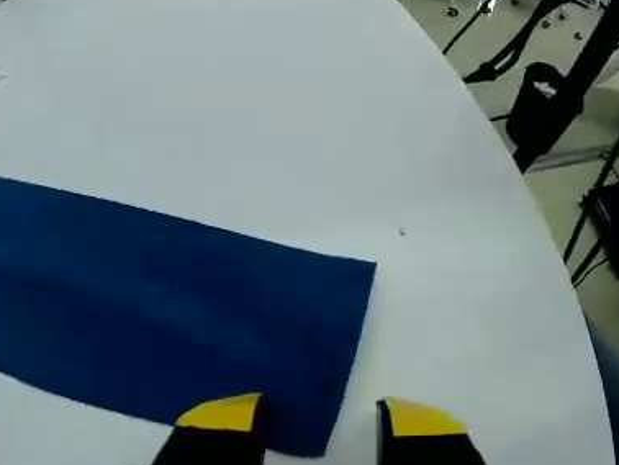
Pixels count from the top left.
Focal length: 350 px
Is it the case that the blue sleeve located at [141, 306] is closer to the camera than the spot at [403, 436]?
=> No
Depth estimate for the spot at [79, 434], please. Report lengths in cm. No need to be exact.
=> Roughly 12 cm.
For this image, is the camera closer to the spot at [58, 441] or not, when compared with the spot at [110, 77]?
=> Yes
